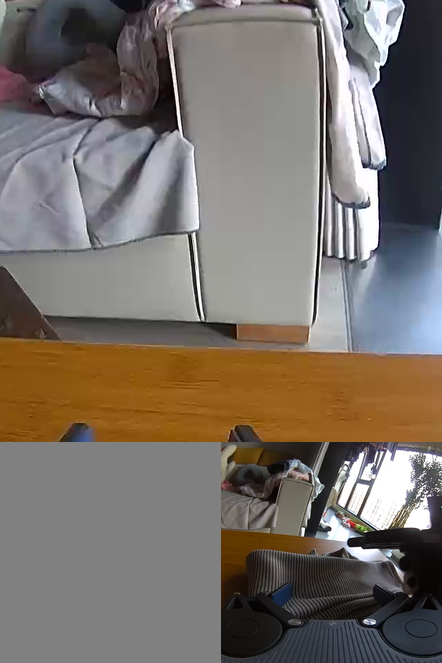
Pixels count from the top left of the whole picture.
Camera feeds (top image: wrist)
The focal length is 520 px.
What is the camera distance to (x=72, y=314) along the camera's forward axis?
1.052 meters

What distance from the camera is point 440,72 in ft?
4.110

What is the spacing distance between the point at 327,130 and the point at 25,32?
3.046 feet

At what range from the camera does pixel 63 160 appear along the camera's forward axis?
35.31 inches

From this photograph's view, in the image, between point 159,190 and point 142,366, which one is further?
point 159,190

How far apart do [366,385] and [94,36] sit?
1.288 m

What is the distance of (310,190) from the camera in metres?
0.882

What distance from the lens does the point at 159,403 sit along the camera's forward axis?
23.6cm

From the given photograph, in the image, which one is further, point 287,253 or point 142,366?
point 287,253

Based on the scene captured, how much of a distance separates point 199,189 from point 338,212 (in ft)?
1.435

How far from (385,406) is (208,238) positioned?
71.7 cm

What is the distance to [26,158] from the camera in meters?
0.911

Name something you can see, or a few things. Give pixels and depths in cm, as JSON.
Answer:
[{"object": "sofa", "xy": [11, 175], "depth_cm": 91.2}]

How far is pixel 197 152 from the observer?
86.6cm

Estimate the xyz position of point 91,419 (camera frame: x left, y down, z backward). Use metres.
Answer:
(0.061, 0.093, -0.228)

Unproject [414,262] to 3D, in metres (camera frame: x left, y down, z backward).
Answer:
(-0.518, 0.094, -1.317)

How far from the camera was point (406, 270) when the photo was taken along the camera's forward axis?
1285 millimetres

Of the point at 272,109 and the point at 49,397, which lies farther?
the point at 272,109
